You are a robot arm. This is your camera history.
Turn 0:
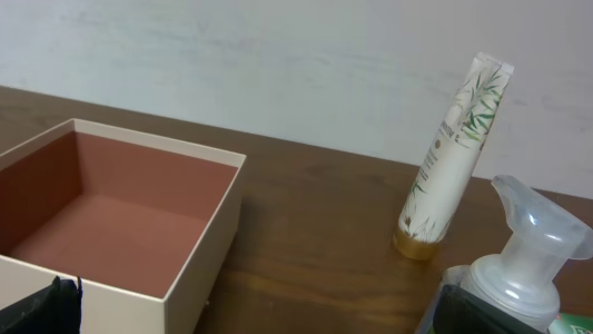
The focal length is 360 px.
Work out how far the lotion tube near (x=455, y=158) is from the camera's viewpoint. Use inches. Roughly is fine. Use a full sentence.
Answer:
The camera is separated from the lotion tube near (x=455, y=158) by 13 inches.
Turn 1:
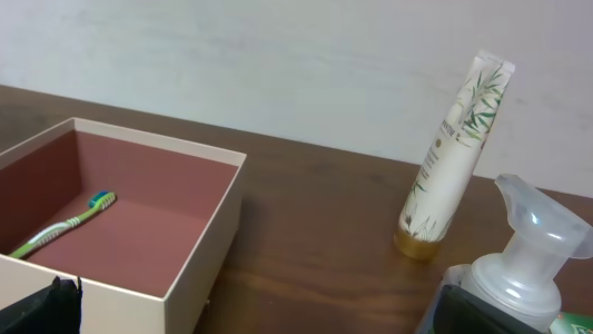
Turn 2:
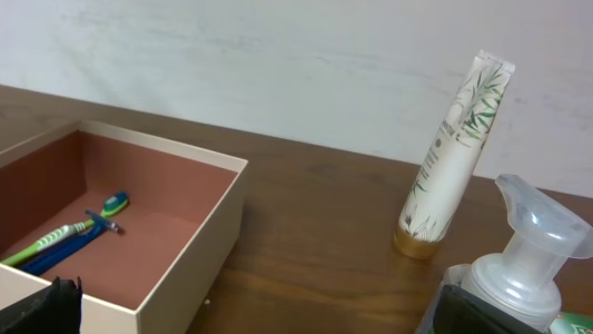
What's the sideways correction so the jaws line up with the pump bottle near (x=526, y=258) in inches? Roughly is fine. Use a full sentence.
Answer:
The horizontal offset in the image from the tool tip to the pump bottle near (x=526, y=258) is 5 inches right.
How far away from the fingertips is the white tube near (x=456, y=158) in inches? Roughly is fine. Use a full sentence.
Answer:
Measured from the fingertips, the white tube near (x=456, y=158) is 12 inches away.
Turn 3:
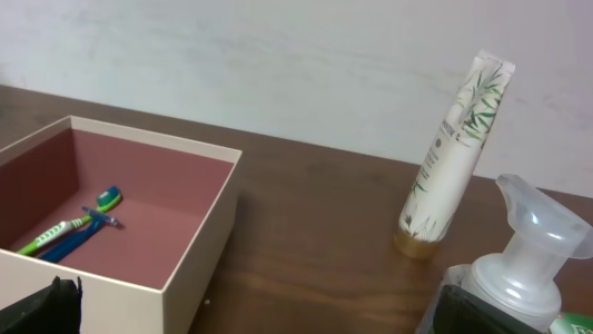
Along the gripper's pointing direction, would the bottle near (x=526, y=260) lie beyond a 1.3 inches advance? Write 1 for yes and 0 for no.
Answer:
1
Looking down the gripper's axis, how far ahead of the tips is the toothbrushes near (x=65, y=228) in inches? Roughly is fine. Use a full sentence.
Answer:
In the pointing direction, the distance still to close between the jaws and the toothbrushes near (x=65, y=228) is 8 inches.
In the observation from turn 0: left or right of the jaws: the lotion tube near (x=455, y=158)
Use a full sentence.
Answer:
Relative to the end effector, the lotion tube near (x=455, y=158) falls on the right.
